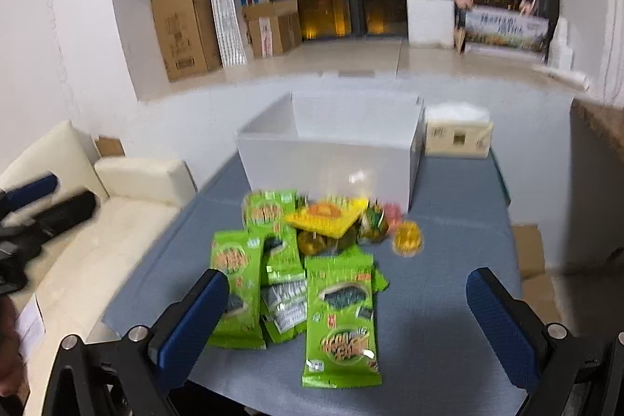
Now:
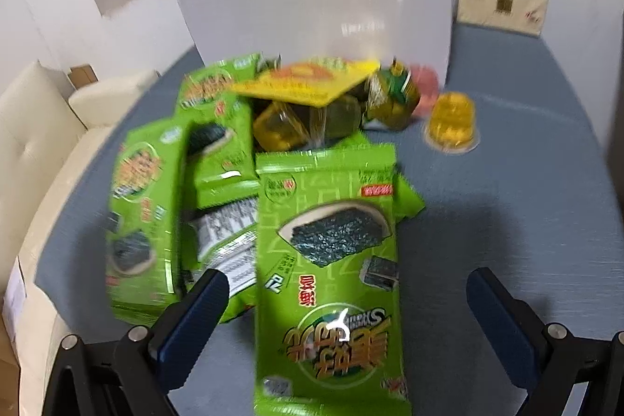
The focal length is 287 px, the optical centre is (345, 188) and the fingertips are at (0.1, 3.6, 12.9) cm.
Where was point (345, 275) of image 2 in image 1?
[349, 314]
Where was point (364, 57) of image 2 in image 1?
[358, 194]
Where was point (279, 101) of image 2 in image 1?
[314, 231]
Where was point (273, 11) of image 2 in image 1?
[303, 162]
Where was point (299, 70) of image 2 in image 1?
[322, 209]
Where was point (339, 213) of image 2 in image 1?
[346, 288]
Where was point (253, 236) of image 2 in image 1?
[302, 298]
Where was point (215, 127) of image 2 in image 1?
[275, 238]
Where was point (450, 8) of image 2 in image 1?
[409, 167]
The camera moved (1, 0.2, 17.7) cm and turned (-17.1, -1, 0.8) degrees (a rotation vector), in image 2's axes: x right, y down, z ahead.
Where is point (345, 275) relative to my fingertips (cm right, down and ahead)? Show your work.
Match in image 1: (349, 314)
Lens distortion: too large to triangulate
Depth by eye ≈ 13.1 cm
Right of the camera = (x − centre x) × depth / focal length = (345 − 345) × 13.1 / 287 = 0.0 cm
Down from the camera = (y − centre y) × depth / focal length = (275 − 188) × 13.1 / 287 = 4.0 cm
From the fingertips = (right, down, depth) − fingertips = (0.0, 4.0, 13.1) − (0.1, 3.6, 12.9) = (-0.1, 0.4, 0.2) cm
Between the fingers? yes
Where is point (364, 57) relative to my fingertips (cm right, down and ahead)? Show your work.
Match in image 1: (358, 194)
Lens distortion: too large to triangulate
Depth by eye ≈ 24.7 cm
Right of the camera ≈ 1.8 cm
Down from the camera ≈ -12.3 cm
From the fingertips = (right, down, depth) − fingertips = (1.8, -12.3, 24.7) − (0.1, 3.6, 12.9) = (1.7, -15.9, 11.8) cm
Between the fingers? no
